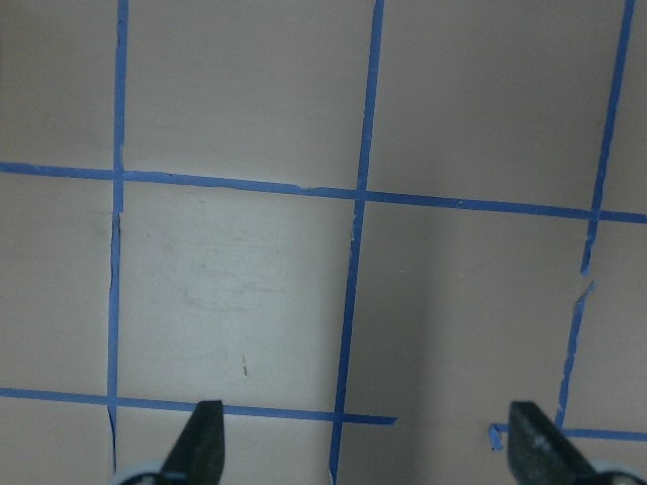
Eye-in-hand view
Looking at this photo, what's the depth of point (21, 319) in mm?

About 480 millimeters.

Point (183, 140) closer than 1000 millimeters to the lens? Return a boolean.

true

I want to know how far point (8, 367) is from the camera. I need it in mm.

Depth: 487 millimeters.

What distance separates point (189, 102) from the camera in mm?

Estimated at 454 millimeters.

Give the 3D distance separating point (8, 367) and point (298, 467). I need it in mm.

About 323 millimeters, straight-line.

From point (424, 134), how far is point (21, 319) in mm?

~450 millimeters

Work out how far point (424, 134) is from the camera's viewpoint. I need it in mm.

463 millimeters or so.

